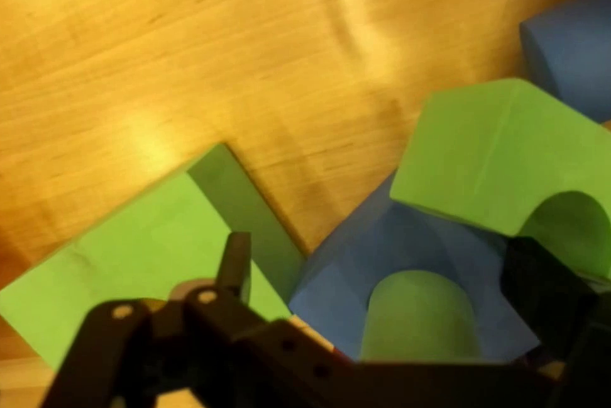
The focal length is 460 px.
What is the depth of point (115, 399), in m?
0.08
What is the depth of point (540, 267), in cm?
13.6
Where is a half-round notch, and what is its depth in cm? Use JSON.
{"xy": [576, 230], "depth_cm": 14.0}
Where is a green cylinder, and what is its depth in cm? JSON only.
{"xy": [422, 320], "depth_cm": 14.0}
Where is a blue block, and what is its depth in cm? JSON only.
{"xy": [341, 266], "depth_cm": 17.5}
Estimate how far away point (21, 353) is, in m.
0.32
